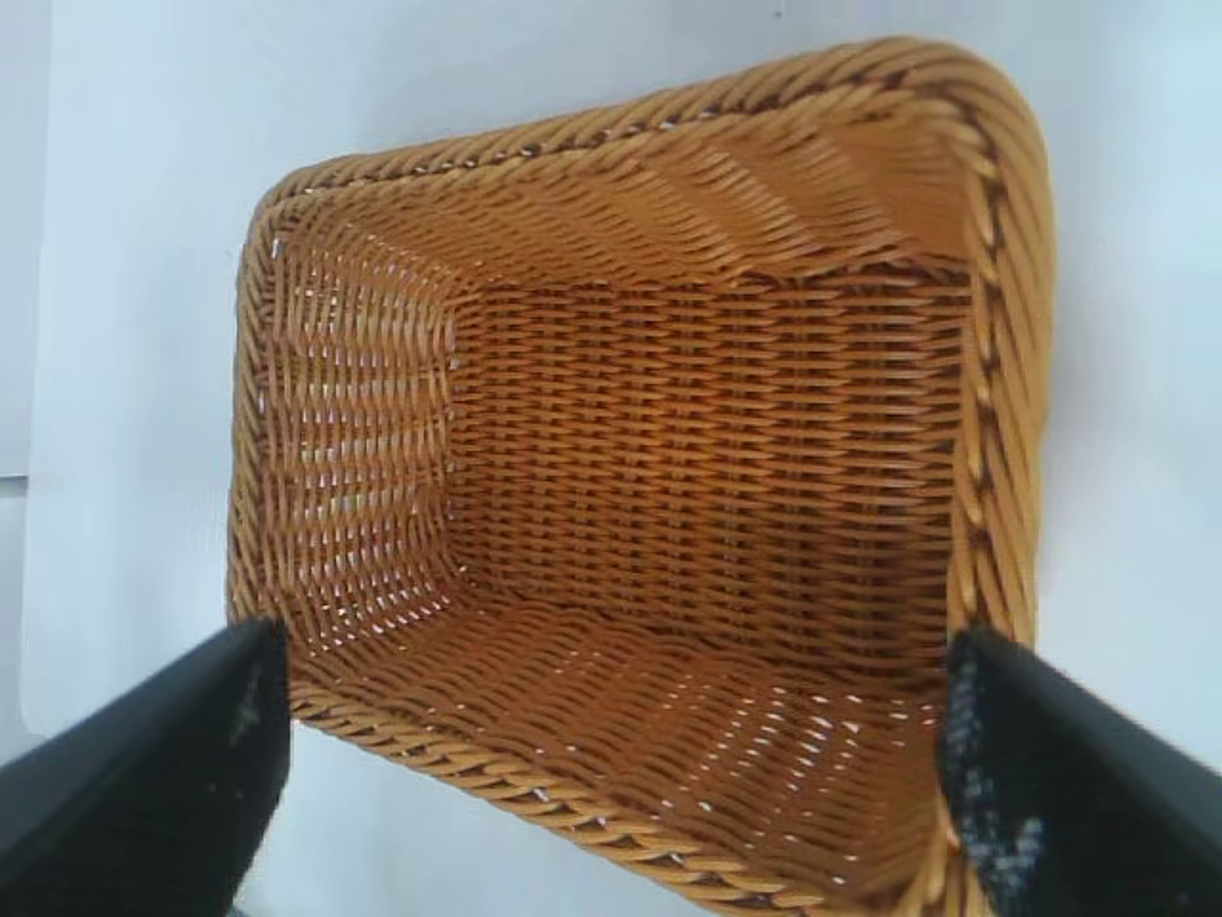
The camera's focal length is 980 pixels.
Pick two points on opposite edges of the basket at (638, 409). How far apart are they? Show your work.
Real span ≈ 18.6 cm
Opposite edges: (623, 862), (652, 96)
Apparent span = √((652 − 623)² + (862 − 96)²) = 767 px
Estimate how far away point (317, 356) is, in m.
0.369
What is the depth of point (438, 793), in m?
0.402
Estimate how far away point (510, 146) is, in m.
0.269
